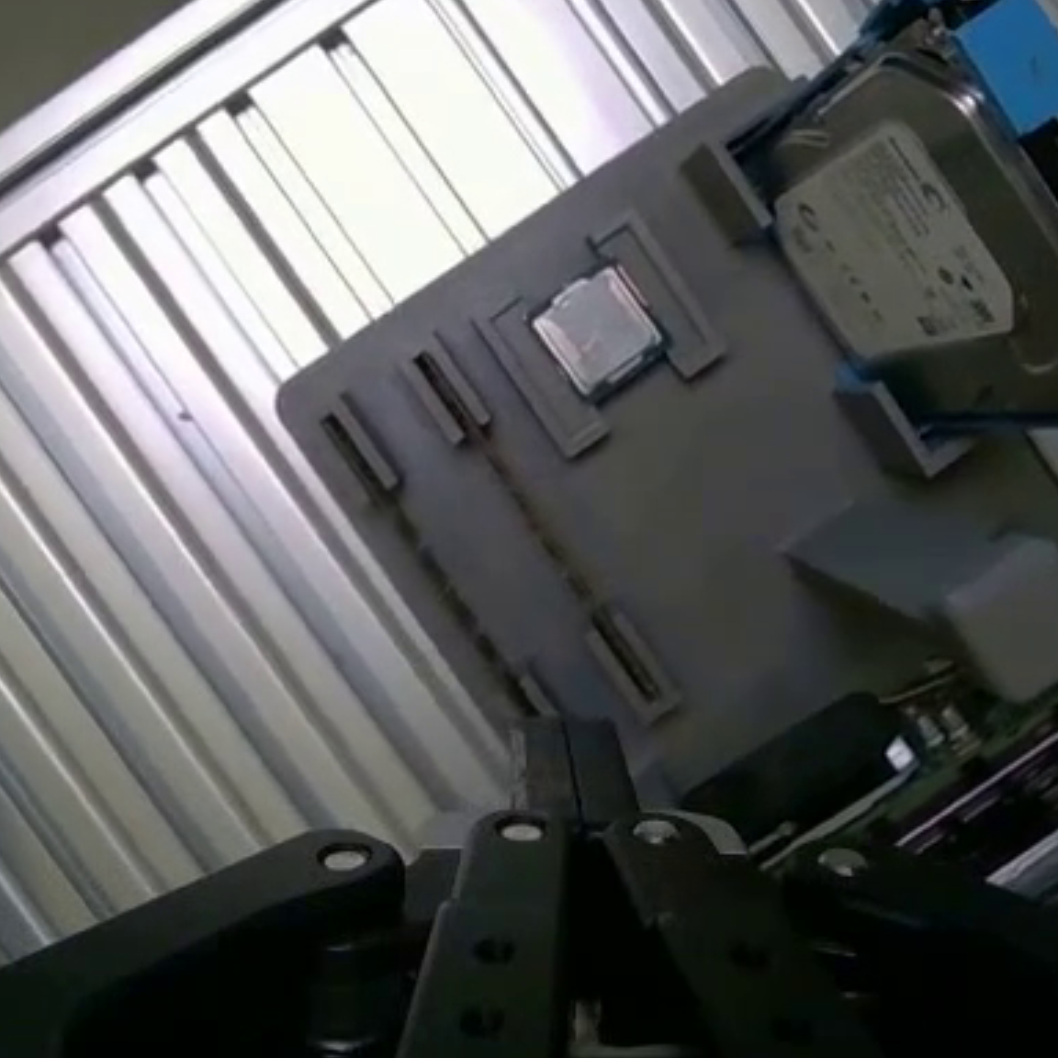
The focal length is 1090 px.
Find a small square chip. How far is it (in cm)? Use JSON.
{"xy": [596, 326], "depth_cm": 35.8}
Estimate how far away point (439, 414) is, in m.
0.347
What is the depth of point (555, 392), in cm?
36.2
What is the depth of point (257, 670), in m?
0.375
